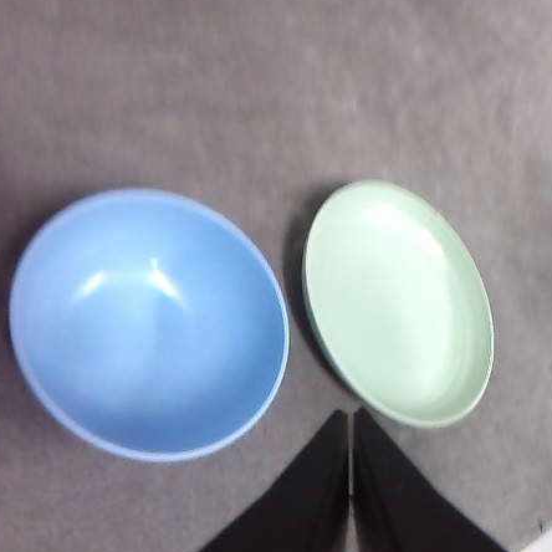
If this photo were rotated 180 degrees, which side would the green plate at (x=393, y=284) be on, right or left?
left
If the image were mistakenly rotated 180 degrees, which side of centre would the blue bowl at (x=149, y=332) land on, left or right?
right
